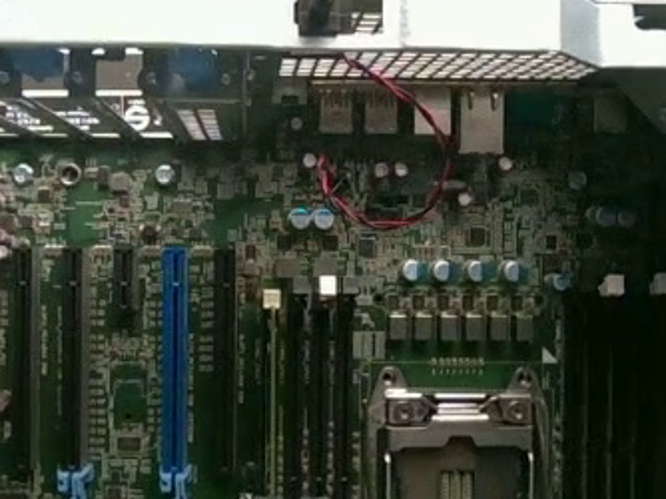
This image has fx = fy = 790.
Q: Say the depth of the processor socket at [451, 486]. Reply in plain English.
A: Measured from the camera, the processor socket at [451, 486] is 33.2cm away.
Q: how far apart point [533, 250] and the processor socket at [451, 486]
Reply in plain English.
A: The estimated distance from the processor socket at [451, 486] to point [533, 250] is 10.3cm.
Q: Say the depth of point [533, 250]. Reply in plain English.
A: The z-distance from the camera to point [533, 250] is 33.6cm.
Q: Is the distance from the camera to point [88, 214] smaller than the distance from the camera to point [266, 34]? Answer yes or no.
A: no
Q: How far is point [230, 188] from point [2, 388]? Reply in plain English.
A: The segment joining point [230, 188] and point [2, 388] has a length of 12.5cm.
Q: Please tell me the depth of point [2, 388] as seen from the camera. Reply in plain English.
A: The estimated depth of point [2, 388] from the camera is 31.3cm.
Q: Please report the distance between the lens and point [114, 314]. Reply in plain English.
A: The depth of point [114, 314] is 31.8cm.
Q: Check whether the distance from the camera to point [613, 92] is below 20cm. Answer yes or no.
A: no
